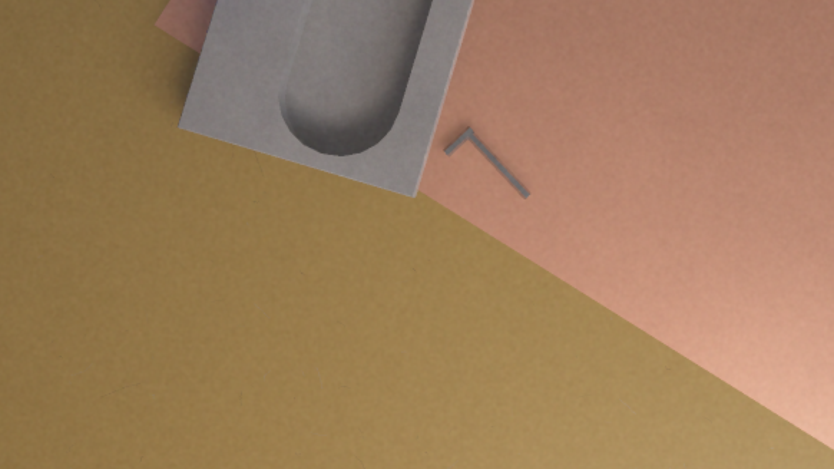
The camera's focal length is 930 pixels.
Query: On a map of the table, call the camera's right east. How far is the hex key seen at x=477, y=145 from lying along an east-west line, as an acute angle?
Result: 47 deg
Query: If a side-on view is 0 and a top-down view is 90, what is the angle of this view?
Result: 86 deg
